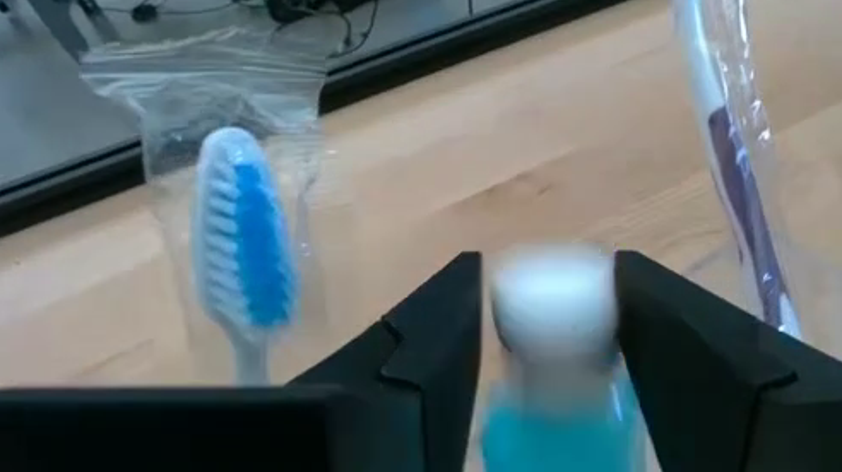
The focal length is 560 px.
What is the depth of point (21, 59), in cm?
238.5
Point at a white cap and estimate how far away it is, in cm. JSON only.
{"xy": [551, 295], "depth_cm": 9.2}
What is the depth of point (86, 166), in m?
0.301
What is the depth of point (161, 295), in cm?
25.2
